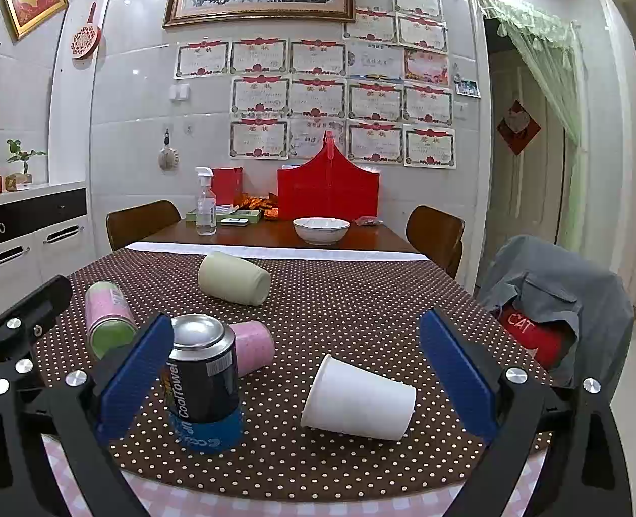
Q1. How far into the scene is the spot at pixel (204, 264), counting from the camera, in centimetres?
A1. 49.3 cm

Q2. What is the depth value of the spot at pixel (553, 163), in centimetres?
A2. 167.7 cm

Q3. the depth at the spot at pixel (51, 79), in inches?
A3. 43.2 in

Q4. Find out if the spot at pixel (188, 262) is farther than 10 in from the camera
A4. yes

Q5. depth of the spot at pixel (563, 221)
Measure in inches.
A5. 66.2 in

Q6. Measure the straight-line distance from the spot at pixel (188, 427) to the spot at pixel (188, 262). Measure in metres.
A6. 0.536 m

